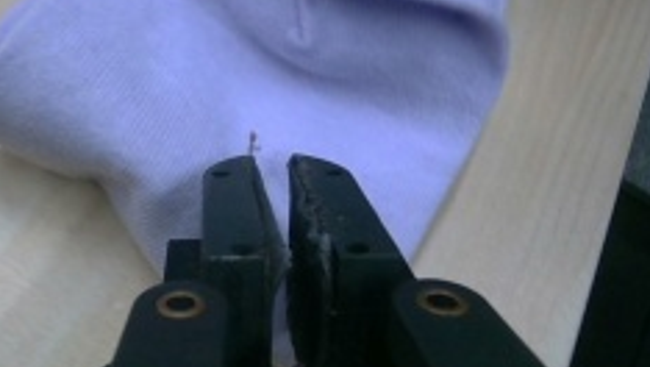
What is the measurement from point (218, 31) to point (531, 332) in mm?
95

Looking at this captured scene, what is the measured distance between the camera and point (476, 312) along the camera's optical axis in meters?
0.069

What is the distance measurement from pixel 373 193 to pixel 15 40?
0.072 meters

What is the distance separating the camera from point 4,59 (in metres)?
0.083

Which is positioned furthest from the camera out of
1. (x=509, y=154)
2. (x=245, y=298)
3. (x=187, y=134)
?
(x=509, y=154)

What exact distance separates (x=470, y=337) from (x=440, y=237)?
0.075 m

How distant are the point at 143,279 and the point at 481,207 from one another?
82mm

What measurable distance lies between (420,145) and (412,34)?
24 millimetres

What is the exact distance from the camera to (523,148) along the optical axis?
163mm

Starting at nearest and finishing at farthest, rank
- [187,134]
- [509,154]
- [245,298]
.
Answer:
[245,298] < [187,134] < [509,154]

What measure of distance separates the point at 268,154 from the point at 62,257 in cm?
4.5

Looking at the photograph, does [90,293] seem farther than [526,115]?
No

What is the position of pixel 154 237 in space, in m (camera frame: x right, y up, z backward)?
(-0.031, -0.010, -0.106)

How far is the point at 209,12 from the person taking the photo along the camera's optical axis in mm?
128

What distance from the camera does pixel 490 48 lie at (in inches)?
5.37

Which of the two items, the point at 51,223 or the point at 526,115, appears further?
the point at 526,115

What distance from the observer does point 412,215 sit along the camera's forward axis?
126mm

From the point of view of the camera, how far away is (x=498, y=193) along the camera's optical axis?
0.155 metres

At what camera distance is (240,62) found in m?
0.126

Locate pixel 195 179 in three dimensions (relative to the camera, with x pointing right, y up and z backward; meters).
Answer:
(-0.022, 0.001, -0.101)

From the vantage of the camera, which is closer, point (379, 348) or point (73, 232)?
point (379, 348)

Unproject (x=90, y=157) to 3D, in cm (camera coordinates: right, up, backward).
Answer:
(-4.4, 0.5, -10.8)

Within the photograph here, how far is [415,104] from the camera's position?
0.445ft
